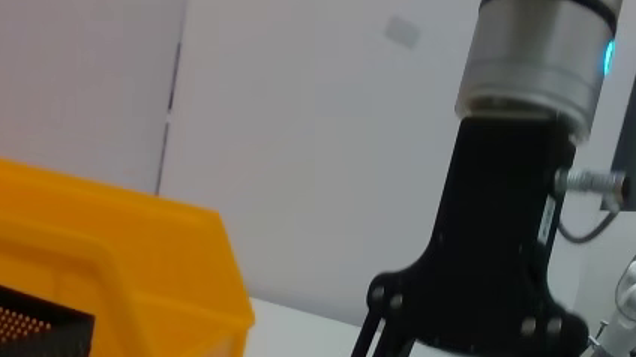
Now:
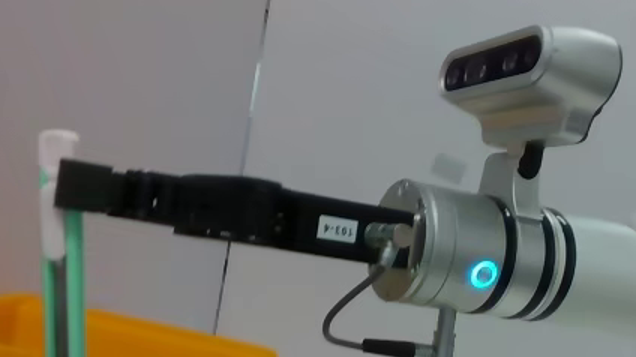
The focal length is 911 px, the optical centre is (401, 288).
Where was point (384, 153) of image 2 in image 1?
[336, 12]
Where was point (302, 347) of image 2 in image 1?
[248, 217]
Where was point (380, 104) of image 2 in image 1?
out of view
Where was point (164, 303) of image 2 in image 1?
[101, 166]
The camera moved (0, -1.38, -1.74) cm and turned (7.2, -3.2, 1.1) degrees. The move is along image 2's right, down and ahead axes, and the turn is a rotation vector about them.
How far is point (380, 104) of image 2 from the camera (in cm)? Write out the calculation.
Same point in image 1: out of view, so can't triangulate
Depth by eye ≈ 84.3 cm
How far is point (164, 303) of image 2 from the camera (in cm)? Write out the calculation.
Same point in image 1: (101, 166)
Lens distortion: small
Without the rotation = (101, 166) rotated by (-7.2, 3.2, -1.1) degrees = (158, 287)
Disparity in y = 287 − 303 = -16 px
Pixels from centre = 287 − 288 = -1 px
Depth = (focal length × move down − pixels from centre × move ahead) / disparity = (911 × (-1.38) − (-1) × (-1.74)) / (-16) = (-1257.18 − 1.74) / (-16) = -1258.92 / (-16) = 78.7 cm
